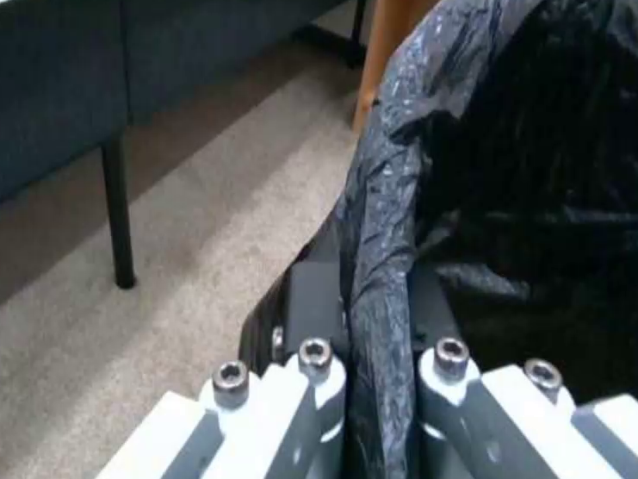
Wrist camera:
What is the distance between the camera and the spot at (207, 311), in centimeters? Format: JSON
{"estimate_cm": 59.5}
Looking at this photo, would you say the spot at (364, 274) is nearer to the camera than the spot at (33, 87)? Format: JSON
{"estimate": true}
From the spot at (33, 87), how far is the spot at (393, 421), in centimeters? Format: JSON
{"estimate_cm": 39.3}
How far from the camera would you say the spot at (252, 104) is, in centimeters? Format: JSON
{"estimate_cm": 103.5}
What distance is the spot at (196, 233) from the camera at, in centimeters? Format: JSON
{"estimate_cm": 69.5}
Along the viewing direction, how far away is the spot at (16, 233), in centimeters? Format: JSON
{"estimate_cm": 61.4}
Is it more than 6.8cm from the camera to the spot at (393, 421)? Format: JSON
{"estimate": true}
